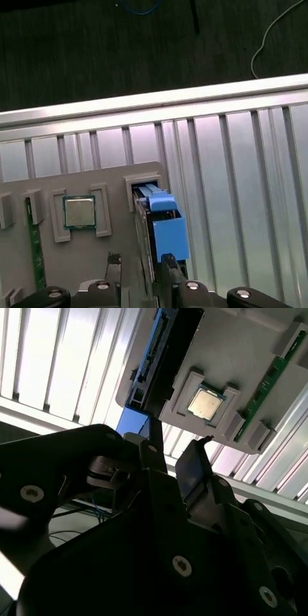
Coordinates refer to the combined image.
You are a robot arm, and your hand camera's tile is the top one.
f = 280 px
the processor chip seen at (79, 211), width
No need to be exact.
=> 3 centimetres.
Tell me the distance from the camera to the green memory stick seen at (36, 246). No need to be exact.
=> 30 centimetres.
